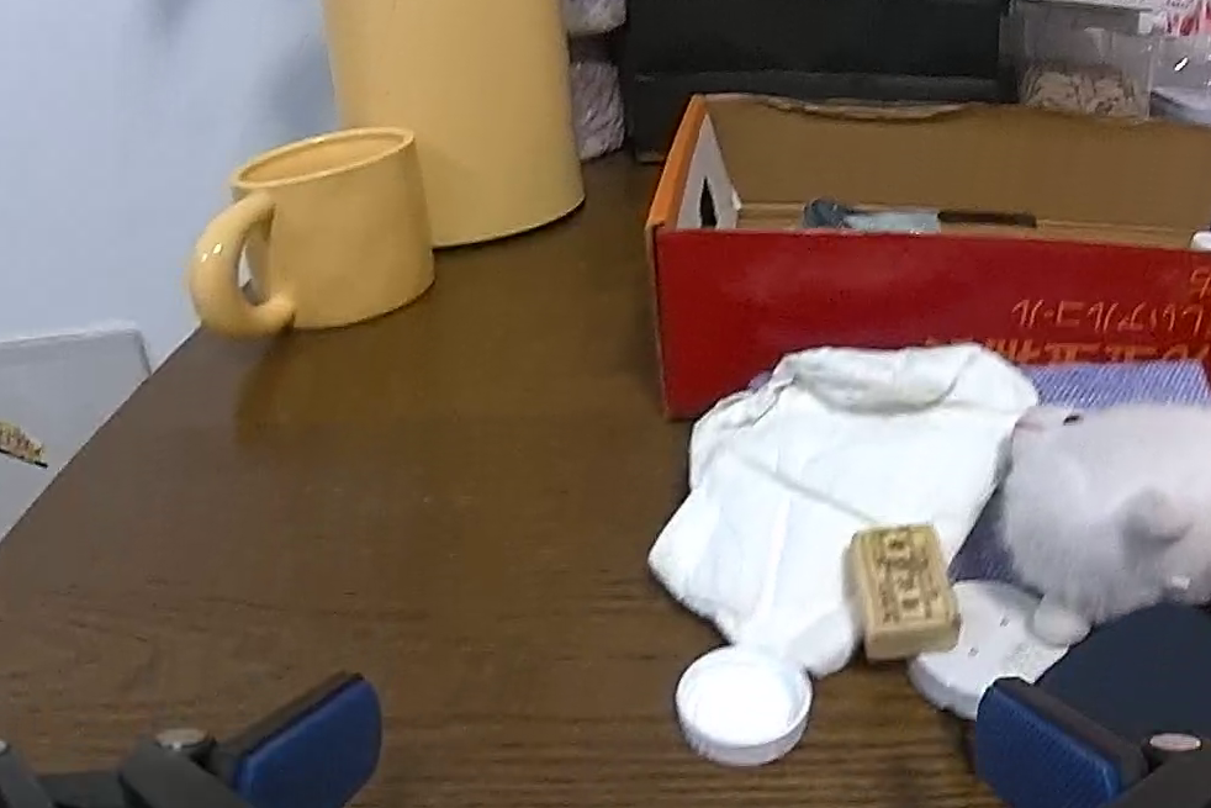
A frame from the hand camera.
Looking at a see-through print of this image from the printed side, is the white bottle cap @ (744, 704) to the right or left of the yellow mug?

right

If a gripper is opened to exactly fit the yellow mug and then used on the white bottle cap @ (744, 704), would the opening be too narrow or too wide?

too wide

Working leftmost-first in the camera view, which should be grasped before the other, the yellow mug or the white bottle cap @ (744, 704)?

the yellow mug

Reading the picture as a north-up map, is the white bottle cap @ (744, 704) further south than the yellow mug?

yes

Subtracting the camera distance of the white bottle cap @ (744, 704) from that of the yellow mug, is the result negative or positive?

positive

If each had a box made to fit it snugly and you swapped their boxes, which would not fit in its new box, the white bottle cap @ (744, 704) or the yellow mug?

the yellow mug

